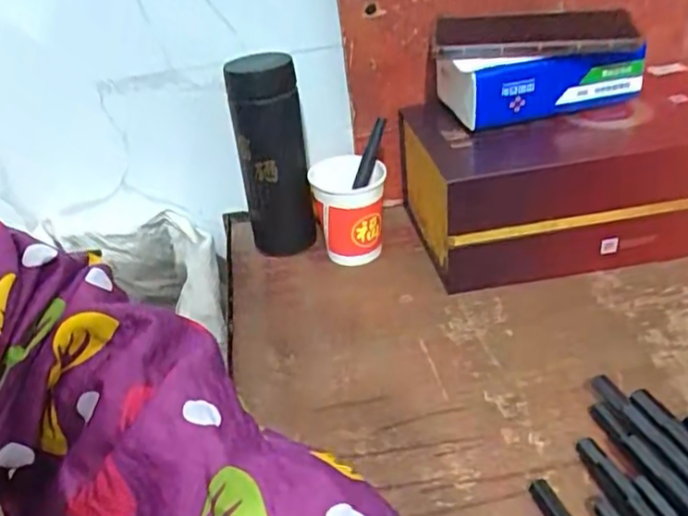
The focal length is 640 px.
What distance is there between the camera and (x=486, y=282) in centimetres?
56.3

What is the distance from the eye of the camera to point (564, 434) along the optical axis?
1.365ft

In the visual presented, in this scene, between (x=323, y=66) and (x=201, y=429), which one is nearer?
(x=201, y=429)

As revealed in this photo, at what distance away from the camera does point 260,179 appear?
586mm

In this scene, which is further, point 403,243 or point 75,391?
point 403,243

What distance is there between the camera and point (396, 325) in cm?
52.4

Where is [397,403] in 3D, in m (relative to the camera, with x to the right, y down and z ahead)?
(0.038, 0.103, 0.452)

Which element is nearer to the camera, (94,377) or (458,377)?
(94,377)

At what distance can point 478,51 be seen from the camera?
0.521 metres

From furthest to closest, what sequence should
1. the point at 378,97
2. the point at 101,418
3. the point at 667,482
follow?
1. the point at 378,97
2. the point at 667,482
3. the point at 101,418

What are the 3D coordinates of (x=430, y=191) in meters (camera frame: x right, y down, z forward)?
(0.076, -0.058, 0.564)

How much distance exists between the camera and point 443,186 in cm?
52.2

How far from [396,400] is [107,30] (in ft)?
1.376

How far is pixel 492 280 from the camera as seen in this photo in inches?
22.08

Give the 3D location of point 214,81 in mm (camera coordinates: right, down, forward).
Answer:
(-119, -161, 577)

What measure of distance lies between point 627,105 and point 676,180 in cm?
8.3

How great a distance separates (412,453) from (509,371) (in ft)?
0.339

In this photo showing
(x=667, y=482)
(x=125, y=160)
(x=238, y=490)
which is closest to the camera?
(x=238, y=490)

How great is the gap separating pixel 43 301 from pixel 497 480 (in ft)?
0.919

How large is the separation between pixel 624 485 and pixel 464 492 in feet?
0.290

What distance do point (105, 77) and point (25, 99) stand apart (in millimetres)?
85

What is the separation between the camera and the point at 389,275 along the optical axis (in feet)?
1.961

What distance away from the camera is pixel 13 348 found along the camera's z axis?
0.925ft
